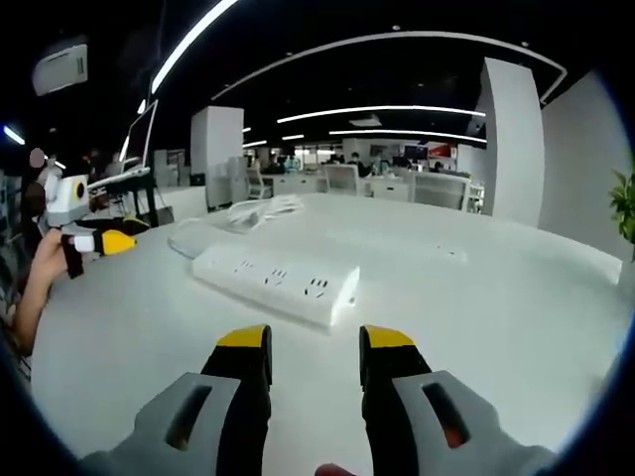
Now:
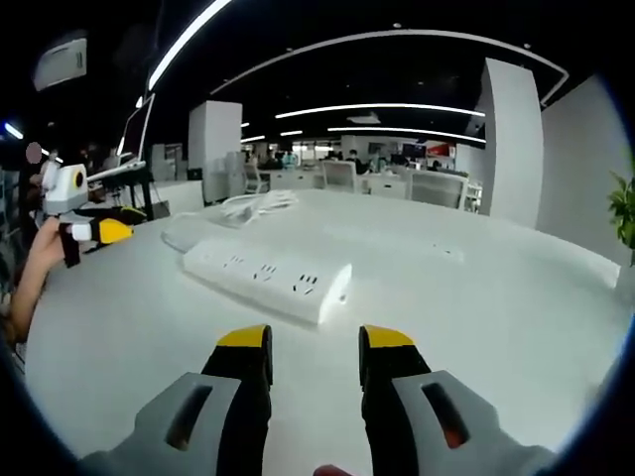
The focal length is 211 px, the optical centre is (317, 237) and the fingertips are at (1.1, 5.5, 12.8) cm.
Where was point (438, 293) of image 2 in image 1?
[442, 293]
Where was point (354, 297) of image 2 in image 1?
[362, 300]
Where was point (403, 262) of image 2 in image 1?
[408, 264]
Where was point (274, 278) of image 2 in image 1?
[285, 282]
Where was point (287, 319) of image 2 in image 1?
[298, 323]
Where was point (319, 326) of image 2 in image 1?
[331, 329]
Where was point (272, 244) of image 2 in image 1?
[278, 249]
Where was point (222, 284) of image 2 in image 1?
[234, 289]
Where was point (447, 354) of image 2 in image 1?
[448, 354]
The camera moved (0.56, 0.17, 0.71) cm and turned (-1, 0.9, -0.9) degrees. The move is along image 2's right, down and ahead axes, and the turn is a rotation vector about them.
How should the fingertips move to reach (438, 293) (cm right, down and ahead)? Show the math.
Match in image 1: (442, 293)
Lens distortion: too large to triangulate
Depth ≈ 22.0 cm
Right of the camera ≈ 14.7 cm
Down from the camera ≈ 6.7 cm
From the fingertips = (right, down, depth) − fingertips = (14.7, 6.7, 22.0) − (1.1, 5.5, 12.8) = (13.6, 1.2, 9.2) cm
Between the fingers? no
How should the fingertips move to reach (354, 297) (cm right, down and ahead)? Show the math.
Match in image 1: (362, 300)
Lens distortion: small
Corrected for the turn = (362, 300) rotated by (1, -0.9, 0.9) degrees = (357, 296)
Shift in x = 357 − 354 = 3 px, too small to triangulate
Depth ≈ 21.8 cm
Right of the camera ≈ 4.0 cm
Down from the camera ≈ 6.5 cm
From the fingertips = (right, down, depth) − fingertips = (4.0, 6.5, 21.8) − (1.1, 5.5, 12.8) = (2.9, 1.0, 9.0) cm
Between the fingers? no
